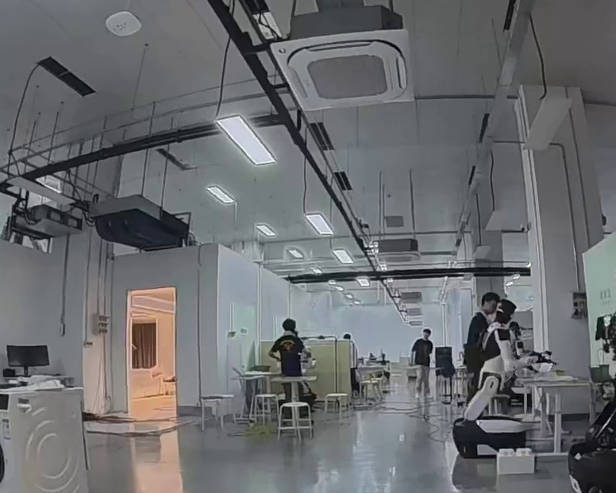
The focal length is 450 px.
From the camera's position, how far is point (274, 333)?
7.987 metres

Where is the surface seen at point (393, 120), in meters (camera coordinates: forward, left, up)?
(7.540, -1.391, 2.202)

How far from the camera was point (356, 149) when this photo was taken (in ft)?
27.911

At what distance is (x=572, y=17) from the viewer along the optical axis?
4674mm

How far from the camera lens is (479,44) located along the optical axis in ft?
18.282

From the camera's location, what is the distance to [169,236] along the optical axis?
7581 mm

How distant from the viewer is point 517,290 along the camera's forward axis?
24.942 feet

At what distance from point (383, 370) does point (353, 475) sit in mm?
3783

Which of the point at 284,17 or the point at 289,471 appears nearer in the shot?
the point at 289,471

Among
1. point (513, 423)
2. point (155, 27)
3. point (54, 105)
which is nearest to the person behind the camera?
point (513, 423)

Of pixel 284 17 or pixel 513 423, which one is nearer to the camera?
pixel 513 423

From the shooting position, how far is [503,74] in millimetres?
4808

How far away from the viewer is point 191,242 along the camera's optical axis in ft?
26.053

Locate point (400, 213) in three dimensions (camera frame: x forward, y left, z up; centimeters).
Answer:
(858.9, -175.4, 67.0)

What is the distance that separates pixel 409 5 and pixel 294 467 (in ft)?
17.711

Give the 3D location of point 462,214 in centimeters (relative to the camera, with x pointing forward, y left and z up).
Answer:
(825.9, -289.2, 67.4)

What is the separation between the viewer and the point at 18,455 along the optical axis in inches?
76.13

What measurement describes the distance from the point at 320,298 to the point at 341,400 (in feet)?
6.126

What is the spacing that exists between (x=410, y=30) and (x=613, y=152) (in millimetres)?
4385

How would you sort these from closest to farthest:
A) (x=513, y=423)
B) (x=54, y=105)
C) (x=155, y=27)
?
(x=513, y=423), (x=155, y=27), (x=54, y=105)

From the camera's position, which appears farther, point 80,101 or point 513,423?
point 80,101

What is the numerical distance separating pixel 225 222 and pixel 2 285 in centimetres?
416.7

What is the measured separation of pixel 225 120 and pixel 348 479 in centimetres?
360.0
